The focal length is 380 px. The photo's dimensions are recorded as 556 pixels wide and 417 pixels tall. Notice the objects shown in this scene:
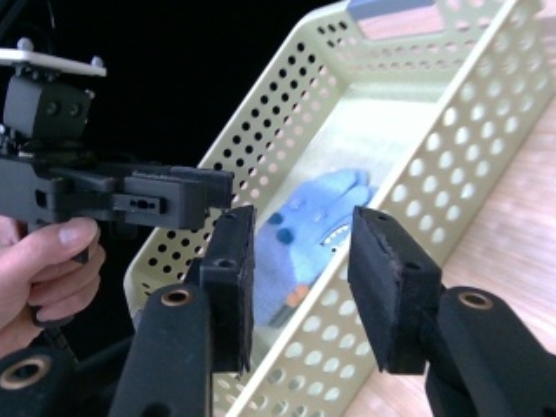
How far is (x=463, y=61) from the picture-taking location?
0.864 feet

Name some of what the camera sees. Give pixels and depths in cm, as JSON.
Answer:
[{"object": "glove", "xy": [315, 216], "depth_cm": 29.0}]

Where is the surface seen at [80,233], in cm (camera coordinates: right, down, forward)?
(-10.7, 1.4, 20.1)

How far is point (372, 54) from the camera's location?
0.32 m

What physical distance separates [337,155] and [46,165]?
23.5 cm

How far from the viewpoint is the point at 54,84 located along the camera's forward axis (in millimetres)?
222

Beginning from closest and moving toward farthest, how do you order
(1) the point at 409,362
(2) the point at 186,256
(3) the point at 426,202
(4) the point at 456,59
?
(1) the point at 409,362
(3) the point at 426,202
(4) the point at 456,59
(2) the point at 186,256

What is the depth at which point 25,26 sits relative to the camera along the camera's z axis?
0.71m

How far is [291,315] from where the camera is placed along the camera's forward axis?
0.28m

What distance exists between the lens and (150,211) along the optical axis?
0.19 metres

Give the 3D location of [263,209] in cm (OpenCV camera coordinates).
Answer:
(-1.5, 0.1, 37.8)

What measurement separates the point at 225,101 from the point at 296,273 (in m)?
0.74

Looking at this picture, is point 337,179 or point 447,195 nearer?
point 447,195

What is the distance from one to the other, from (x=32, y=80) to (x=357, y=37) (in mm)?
244

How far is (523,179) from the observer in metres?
0.22

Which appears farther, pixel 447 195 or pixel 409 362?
pixel 447 195

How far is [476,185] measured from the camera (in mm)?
215

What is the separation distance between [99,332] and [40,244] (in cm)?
90.5
